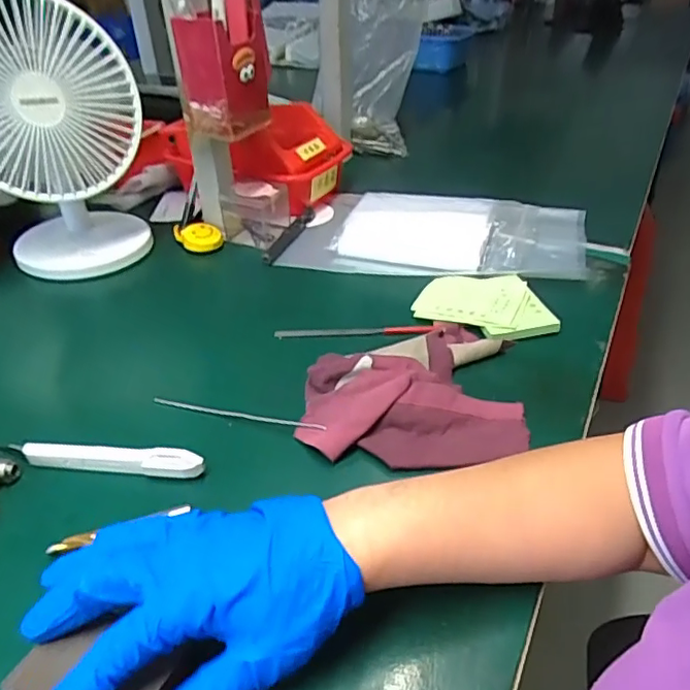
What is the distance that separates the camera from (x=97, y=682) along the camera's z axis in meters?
0.244

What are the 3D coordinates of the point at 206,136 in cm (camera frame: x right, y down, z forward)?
(-13.4, -20.2, 62.9)

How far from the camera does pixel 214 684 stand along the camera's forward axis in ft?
0.840

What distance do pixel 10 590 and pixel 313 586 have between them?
0.632ft

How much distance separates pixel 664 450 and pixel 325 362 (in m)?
0.247

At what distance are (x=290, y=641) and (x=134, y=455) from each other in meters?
0.194

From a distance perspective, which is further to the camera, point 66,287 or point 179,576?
point 66,287

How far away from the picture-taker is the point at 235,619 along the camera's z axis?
25.6 centimetres

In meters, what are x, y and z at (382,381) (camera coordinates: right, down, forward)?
(0.029, 0.028, 0.443)

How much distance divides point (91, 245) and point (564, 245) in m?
0.523

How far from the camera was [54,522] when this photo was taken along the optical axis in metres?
0.378

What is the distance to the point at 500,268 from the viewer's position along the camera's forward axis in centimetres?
59.6

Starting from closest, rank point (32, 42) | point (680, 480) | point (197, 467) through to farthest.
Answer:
point (680, 480) < point (197, 467) < point (32, 42)

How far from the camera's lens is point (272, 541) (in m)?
0.275

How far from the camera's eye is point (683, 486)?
28.5 centimetres

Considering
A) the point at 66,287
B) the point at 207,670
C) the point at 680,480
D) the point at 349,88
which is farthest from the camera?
the point at 349,88

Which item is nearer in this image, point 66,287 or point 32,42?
point 32,42

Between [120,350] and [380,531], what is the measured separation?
0.494 m

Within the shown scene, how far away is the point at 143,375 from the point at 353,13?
2.062 ft

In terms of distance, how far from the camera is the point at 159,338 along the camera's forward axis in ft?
2.236

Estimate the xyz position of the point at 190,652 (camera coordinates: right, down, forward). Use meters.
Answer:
(-0.072, 0.145, 0.271)

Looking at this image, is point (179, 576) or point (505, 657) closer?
point (179, 576)

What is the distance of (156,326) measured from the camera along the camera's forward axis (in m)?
0.674
